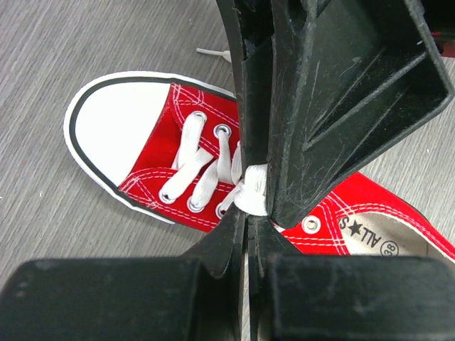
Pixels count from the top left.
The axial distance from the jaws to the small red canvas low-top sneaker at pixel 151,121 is 0.050 metres.
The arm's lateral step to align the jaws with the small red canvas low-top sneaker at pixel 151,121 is 0.052 metres to the left.
